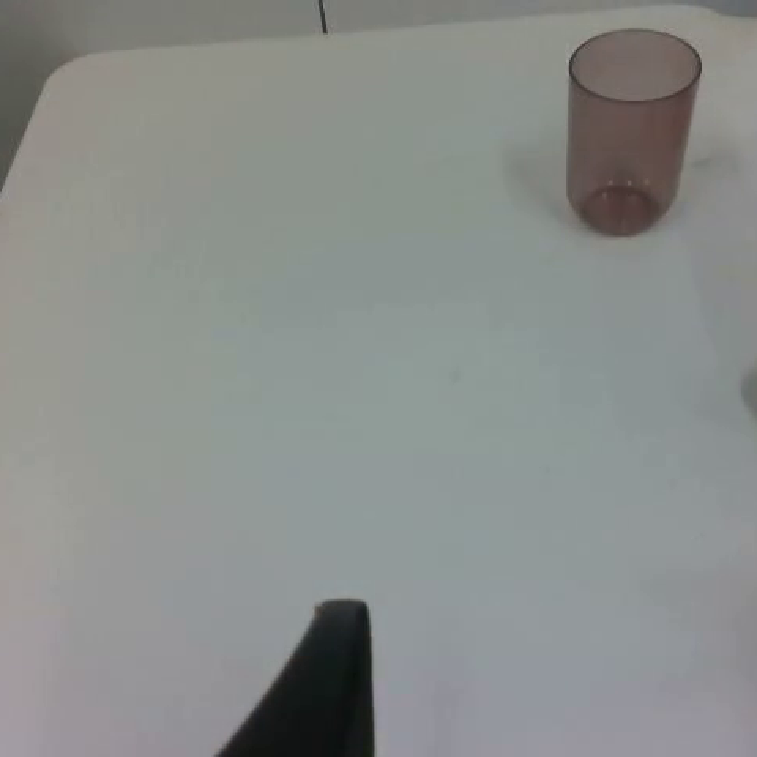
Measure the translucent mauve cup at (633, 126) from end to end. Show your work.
Real span ~ 11.2 cm
Edge pixels: (630, 234), (636, 31)
Span in the image = sqrt((636 - 630)**2 + (234 - 31)**2) = 203 px
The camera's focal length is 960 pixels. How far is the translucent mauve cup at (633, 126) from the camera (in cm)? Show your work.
Distance = focal length * real span / span in the image = 960 * 11.2 / 203 = 53.0 cm
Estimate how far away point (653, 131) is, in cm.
51.4
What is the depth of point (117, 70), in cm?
75.1
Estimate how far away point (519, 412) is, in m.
0.496
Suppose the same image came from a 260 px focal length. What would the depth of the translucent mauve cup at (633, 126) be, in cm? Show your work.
Distance = focal length * real span / span in the image = 260 * 11.2 / 203 = 14.3 cm
